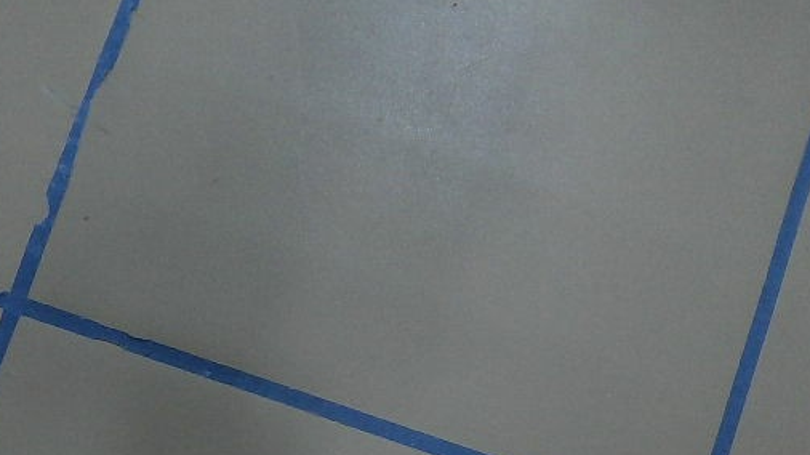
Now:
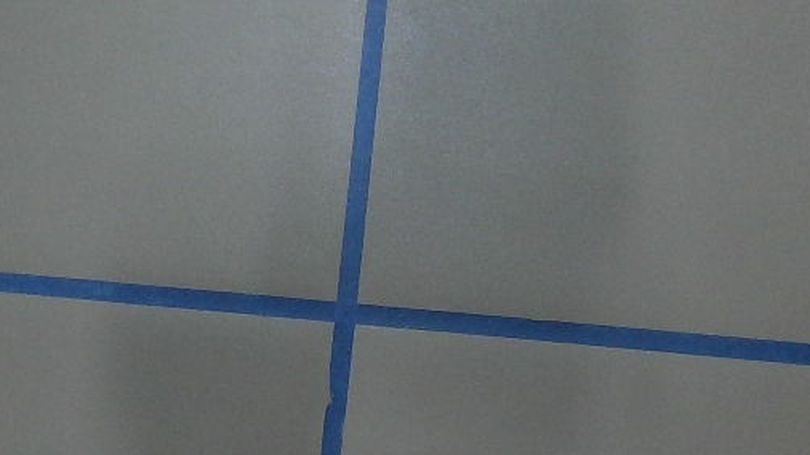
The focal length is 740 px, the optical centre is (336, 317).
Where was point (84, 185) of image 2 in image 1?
[495, 368]
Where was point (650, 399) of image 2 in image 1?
out of view
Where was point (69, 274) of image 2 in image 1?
[467, 444]
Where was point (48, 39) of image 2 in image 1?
[490, 230]
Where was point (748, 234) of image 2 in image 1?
out of view
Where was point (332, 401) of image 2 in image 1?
out of view
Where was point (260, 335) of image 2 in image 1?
out of view
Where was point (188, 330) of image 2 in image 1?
out of view
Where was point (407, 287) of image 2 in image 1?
out of view
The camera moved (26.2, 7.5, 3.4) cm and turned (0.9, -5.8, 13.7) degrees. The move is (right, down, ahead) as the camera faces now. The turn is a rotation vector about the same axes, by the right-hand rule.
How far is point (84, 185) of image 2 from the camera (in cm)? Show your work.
In image 1: (495, 368)
Lens distortion: small
Without the rotation = (495, 368) rotated by (-0.9, 5.8, -13.7) degrees = (584, 332)
Shift in x = 584 - 84 = 500 px
Pixels from centre = 584 - 336 = 248 px
Depth = (focal length × move right - pixels from centre × move ahead) / shift = (740 × 26.2 - 248 × 3.4) / 500 = (19388 - 843.2) / 500 = 18544.8 / 500 = 37.1 cm
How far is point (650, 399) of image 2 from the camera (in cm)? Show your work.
In image 1: out of view, so can't triangulate
Depth ≈ 34.4 cm
